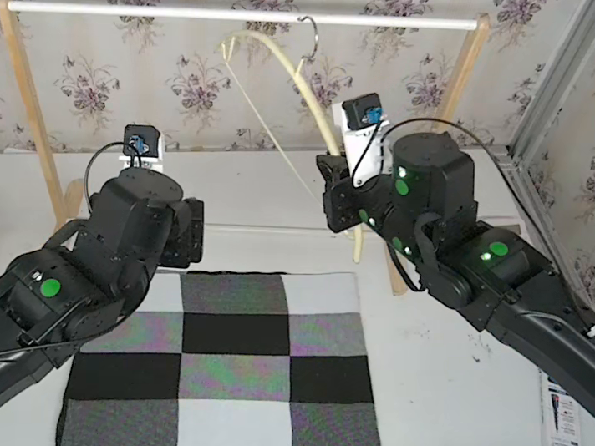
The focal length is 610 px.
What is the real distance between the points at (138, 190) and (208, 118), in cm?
75.0
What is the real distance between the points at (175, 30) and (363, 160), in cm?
59.0
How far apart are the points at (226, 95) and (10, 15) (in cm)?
49.4
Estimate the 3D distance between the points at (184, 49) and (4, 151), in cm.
43.6
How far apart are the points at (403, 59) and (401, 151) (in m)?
0.641
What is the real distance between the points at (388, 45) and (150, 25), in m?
0.429
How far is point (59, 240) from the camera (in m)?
0.524
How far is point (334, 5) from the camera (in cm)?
105.2
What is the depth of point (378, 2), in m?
1.043
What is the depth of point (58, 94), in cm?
117.4
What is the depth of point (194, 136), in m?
1.242
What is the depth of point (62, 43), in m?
1.098
